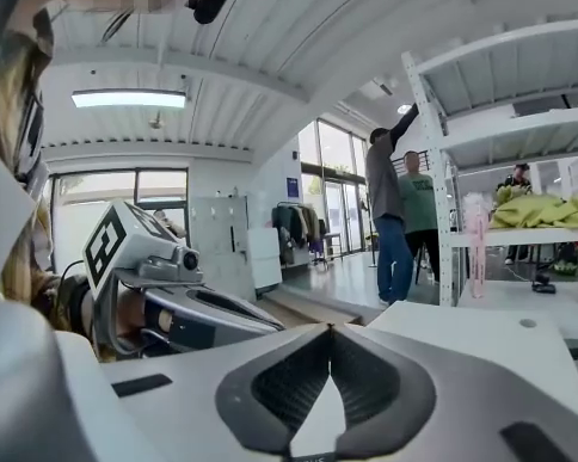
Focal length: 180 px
Query: Depth reading at the spot at pixel (194,141)? A rough figure will do.
Result: 11 ft
Query: How far is it from the spot at pixel (303,85) over to the spot at pixel (385,213)? A rough figure will do.
Result: 6 ft
Query: The spot at pixel (385,213) further away than the spot at pixel (303,85)? Answer yes or no.
Result: No
Query: How much distance separates the camera from the spot at pixel (266,161)? A rough figure will do.
Result: 13 ft
Query: The spot at pixel (371,269) vs the spot at pixel (284,189): is the first one nearer the camera? Answer yes or no.
Result: Yes
Query: From the camera's point of view, is the spot at pixel (244,216) more than 8 ft away? Answer yes or no.
Result: Yes
